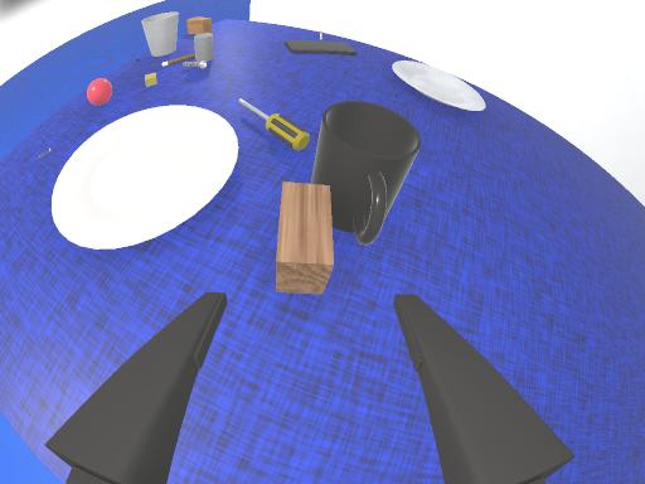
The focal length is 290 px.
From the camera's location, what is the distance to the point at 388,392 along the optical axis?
0.590 feet

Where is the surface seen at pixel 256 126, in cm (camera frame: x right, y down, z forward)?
(-8.0, -13.9, 32.1)

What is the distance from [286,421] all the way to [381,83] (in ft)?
1.66

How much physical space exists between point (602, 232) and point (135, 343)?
67.3 cm

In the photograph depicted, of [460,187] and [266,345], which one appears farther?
[460,187]

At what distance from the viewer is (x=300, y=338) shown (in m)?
0.19

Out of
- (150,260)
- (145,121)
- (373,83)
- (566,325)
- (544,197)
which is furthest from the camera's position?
(373,83)

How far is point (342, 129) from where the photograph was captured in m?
0.24

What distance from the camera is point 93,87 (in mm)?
290

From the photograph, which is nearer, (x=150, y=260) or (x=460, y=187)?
(x=150, y=260)

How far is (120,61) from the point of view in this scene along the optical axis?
1718mm

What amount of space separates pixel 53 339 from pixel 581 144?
124.0 cm

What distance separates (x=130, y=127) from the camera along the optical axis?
282 millimetres

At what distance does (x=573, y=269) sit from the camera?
0.911 feet

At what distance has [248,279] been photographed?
0.21m

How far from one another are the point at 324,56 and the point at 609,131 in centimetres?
92.1

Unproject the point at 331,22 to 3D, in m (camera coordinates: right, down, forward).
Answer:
(0.028, -0.659, 0.687)
